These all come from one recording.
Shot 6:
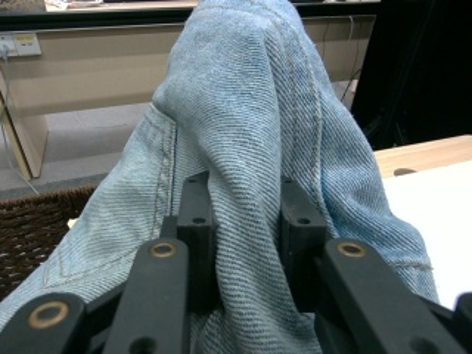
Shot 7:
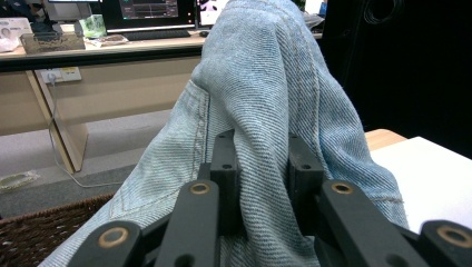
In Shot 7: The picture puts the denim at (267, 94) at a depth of 9.1 cm.
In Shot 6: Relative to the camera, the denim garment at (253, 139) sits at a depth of 9.0 cm.
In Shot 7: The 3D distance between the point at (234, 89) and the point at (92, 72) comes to 156.9 cm.
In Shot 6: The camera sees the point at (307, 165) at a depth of 10.7 cm.
